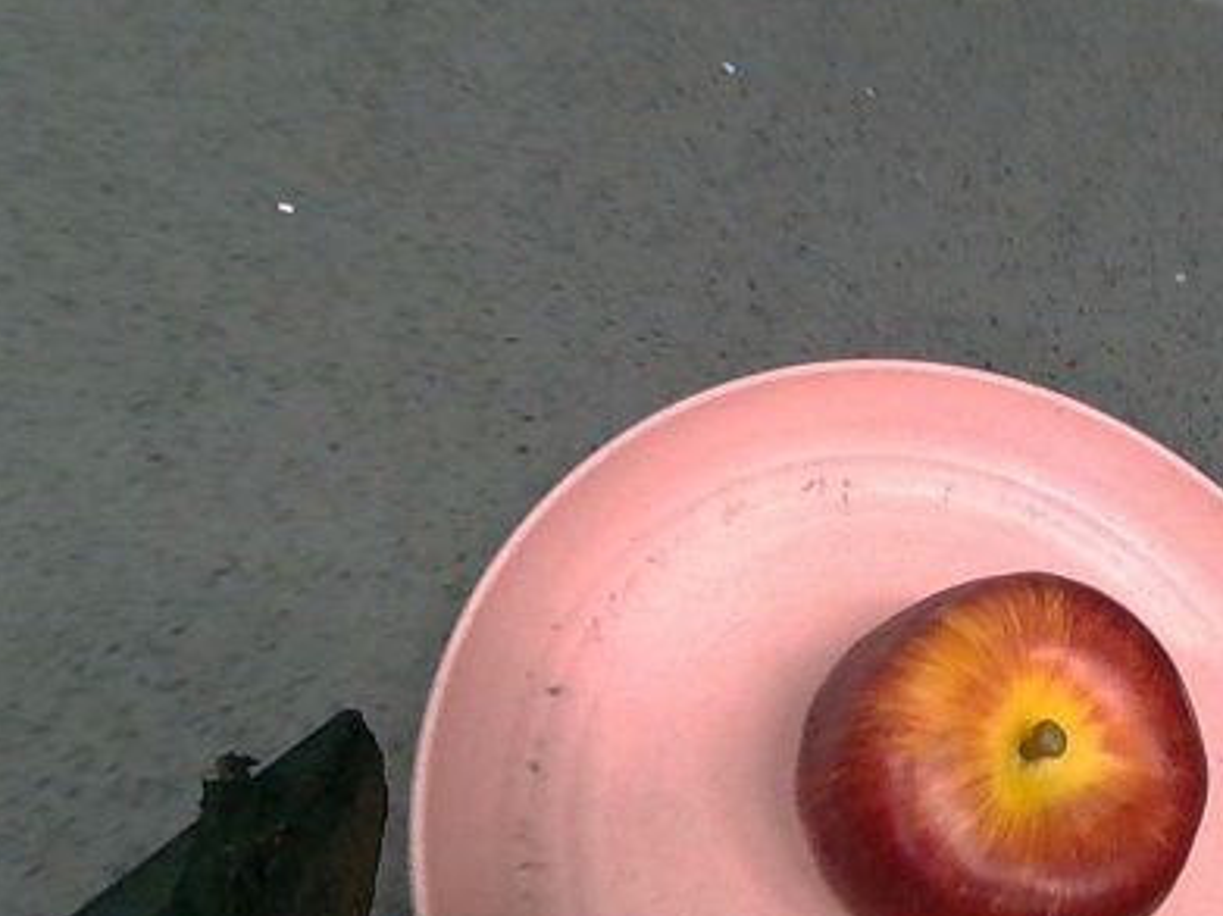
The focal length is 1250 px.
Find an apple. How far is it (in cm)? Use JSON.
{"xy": [1002, 754], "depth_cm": 22.5}
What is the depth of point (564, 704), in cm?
28.4
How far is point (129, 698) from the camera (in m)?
0.277
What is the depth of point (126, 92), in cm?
36.2
